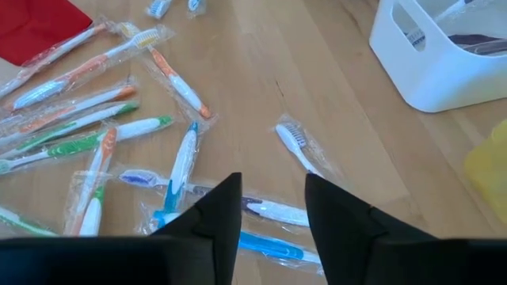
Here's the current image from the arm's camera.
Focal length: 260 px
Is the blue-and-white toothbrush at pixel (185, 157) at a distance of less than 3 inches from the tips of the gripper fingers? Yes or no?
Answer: No.
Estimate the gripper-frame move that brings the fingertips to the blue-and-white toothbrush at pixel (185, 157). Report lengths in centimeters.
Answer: 7.0 centimeters to the left; 3.8 centimeters down; 11.4 centimeters forward.
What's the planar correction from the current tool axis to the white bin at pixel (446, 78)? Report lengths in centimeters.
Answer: 14.9 centimeters to the right; 3.0 centimeters up.
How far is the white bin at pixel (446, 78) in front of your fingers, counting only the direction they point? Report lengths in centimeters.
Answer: 11.9 centimeters.
